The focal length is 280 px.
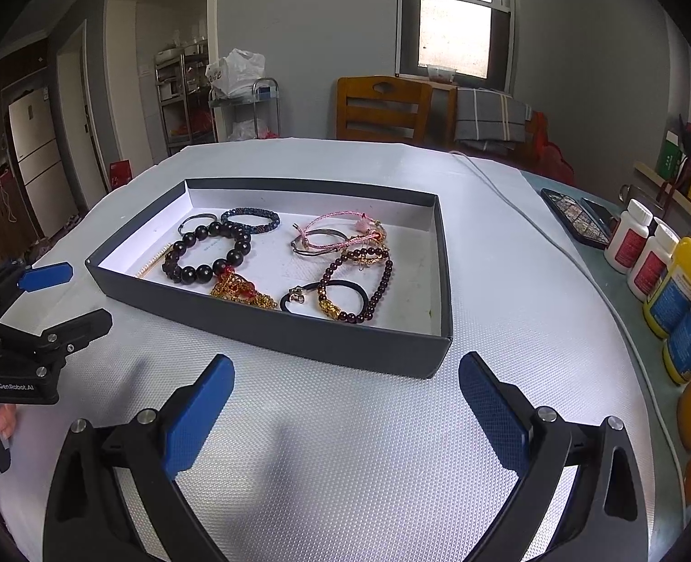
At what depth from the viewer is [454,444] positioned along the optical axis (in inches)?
4.87

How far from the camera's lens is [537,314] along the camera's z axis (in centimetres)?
19.1

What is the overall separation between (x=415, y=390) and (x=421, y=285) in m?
0.089

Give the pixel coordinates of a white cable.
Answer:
(529,218)

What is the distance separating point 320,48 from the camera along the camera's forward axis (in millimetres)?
924

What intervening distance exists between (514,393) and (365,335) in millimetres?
77

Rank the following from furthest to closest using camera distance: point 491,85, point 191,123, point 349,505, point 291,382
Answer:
point 191,123 > point 491,85 > point 291,382 > point 349,505

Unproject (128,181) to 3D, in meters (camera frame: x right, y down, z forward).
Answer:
(-1.721, -0.784, 1.617)

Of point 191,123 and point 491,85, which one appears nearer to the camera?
point 491,85

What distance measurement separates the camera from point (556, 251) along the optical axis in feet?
0.854

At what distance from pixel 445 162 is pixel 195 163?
1.590 feet

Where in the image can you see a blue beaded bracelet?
[251,219]

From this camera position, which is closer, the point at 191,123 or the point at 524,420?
the point at 524,420

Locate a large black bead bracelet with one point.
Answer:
(206,254)

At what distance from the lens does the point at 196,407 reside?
2.91 inches

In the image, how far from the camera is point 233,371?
0.105 m

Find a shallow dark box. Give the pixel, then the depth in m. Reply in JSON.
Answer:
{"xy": [274, 329], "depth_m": 0.150}

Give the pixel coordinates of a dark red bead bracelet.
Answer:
(356,290)

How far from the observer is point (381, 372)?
0.157 metres

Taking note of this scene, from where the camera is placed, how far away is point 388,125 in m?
1.056

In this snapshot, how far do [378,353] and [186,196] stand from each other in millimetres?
304

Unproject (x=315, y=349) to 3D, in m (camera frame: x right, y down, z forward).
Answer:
(-0.017, 0.038, 0.154)

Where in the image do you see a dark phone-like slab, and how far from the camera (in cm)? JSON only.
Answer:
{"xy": [574, 218], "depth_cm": 31.2}
